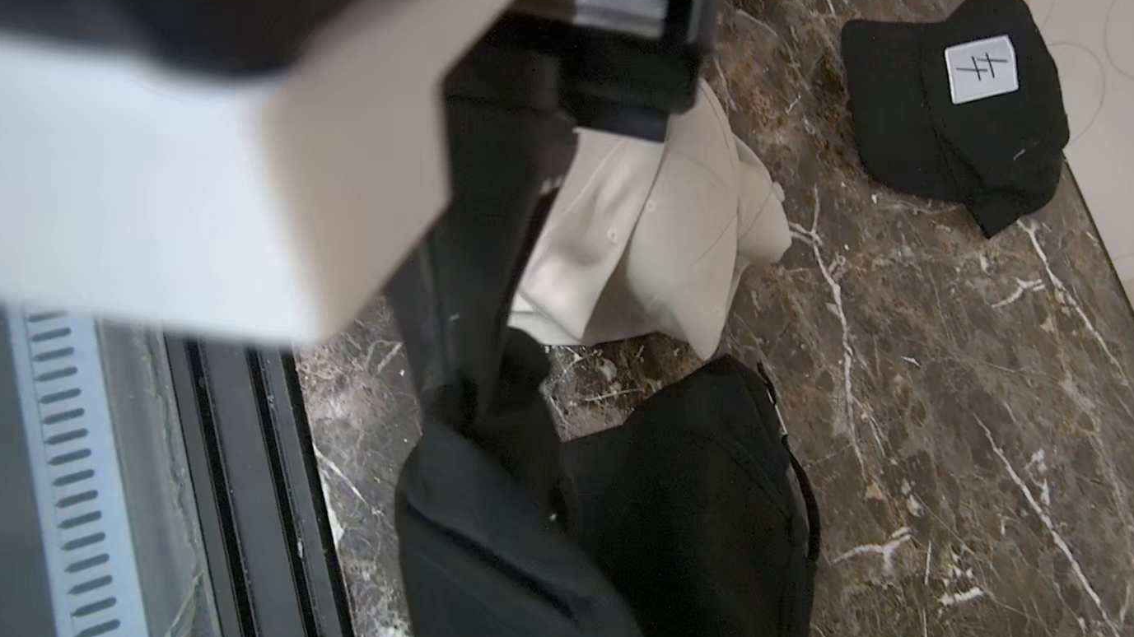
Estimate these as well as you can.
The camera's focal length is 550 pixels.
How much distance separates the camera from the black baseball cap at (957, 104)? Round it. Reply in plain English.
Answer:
The black baseball cap at (957, 104) has a depth from the camera of 47 cm.
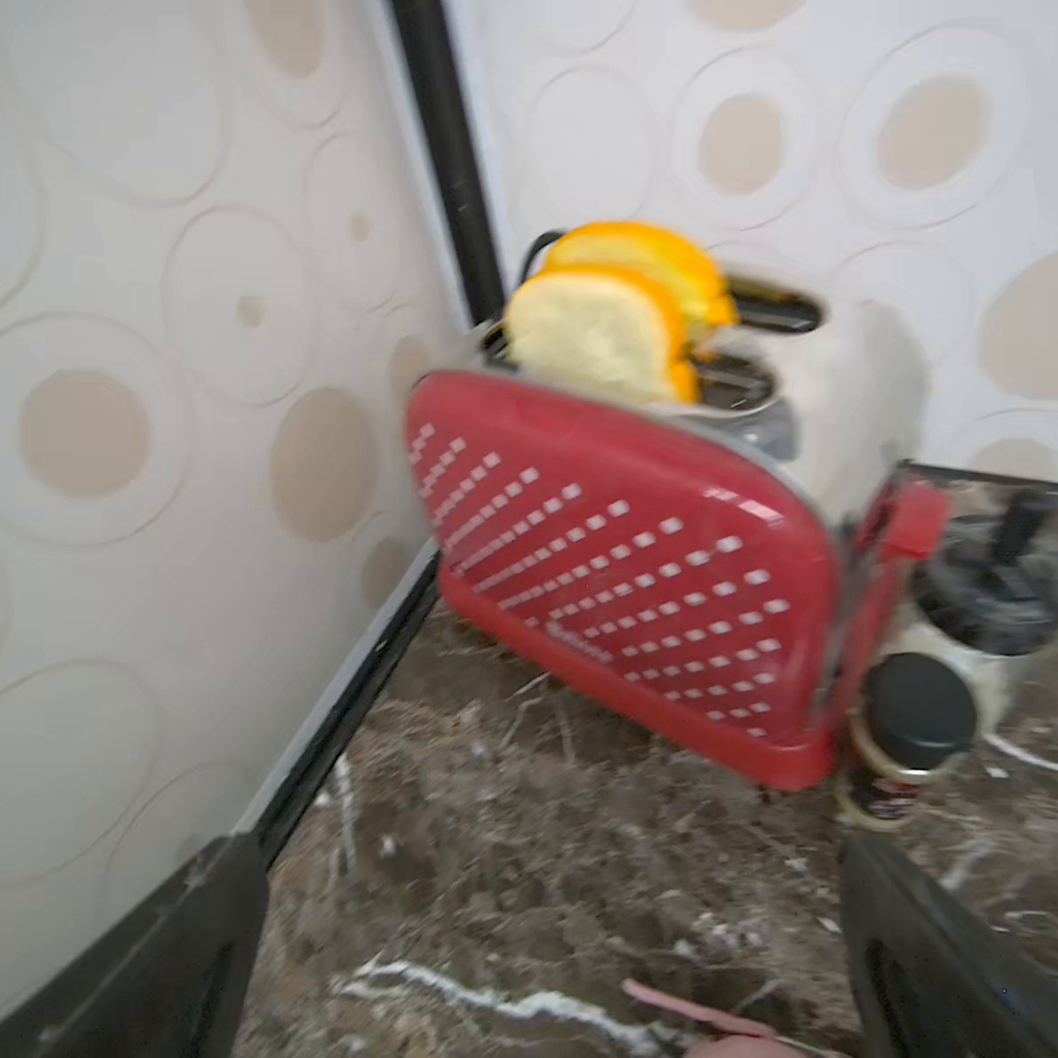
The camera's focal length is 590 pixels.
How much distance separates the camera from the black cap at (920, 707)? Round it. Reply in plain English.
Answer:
The black cap at (920, 707) has a depth from the camera of 23 cm.
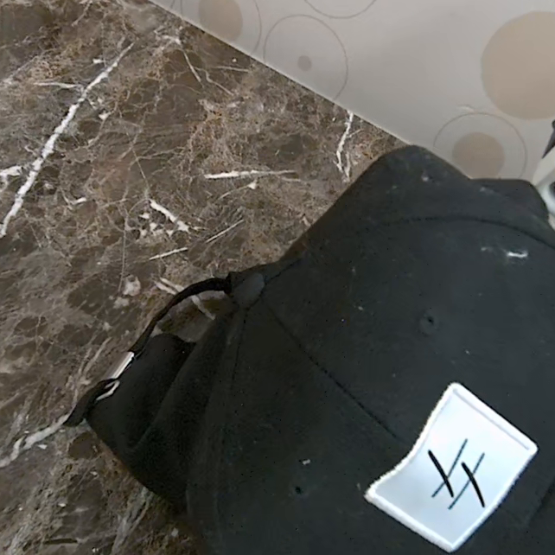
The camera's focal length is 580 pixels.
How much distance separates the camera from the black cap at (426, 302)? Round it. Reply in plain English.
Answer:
The black cap at (426, 302) has a depth from the camera of 20 cm.
